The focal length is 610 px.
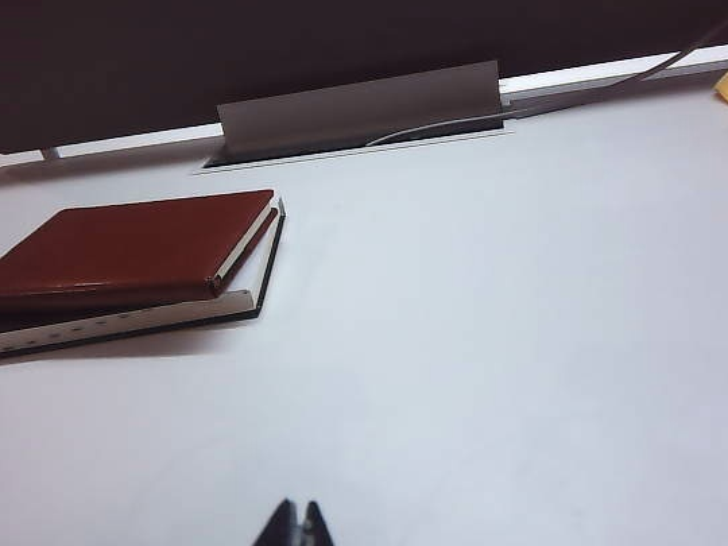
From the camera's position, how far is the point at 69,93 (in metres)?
0.875

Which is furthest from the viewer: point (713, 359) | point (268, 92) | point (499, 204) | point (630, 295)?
point (268, 92)

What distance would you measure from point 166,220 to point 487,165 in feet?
1.014

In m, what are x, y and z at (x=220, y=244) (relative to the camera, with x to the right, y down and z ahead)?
(-0.106, -0.021, 0.450)

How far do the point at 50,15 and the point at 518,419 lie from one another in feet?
2.701

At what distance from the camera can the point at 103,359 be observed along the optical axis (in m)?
0.430

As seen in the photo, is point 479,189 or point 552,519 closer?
point 552,519

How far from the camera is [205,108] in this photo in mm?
854

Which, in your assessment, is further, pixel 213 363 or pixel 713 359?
pixel 213 363

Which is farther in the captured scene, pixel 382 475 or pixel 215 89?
pixel 215 89

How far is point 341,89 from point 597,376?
560mm

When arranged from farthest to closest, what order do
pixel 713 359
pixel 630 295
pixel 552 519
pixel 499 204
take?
pixel 499 204 → pixel 630 295 → pixel 713 359 → pixel 552 519

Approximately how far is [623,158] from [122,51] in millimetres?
654

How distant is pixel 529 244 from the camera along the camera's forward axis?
0.457 meters

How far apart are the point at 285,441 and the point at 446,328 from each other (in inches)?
4.88

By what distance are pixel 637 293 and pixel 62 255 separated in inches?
16.67

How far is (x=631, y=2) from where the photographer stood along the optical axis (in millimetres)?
706

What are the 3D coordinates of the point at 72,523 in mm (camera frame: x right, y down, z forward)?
(-145, 124, 304)

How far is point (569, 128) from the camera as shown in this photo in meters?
0.648

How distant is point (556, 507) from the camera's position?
0.263 metres

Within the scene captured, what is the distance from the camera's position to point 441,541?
26.0 cm

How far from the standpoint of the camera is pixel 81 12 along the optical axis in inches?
31.73

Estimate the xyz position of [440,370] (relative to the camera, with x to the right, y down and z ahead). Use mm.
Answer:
(44, 56, 353)
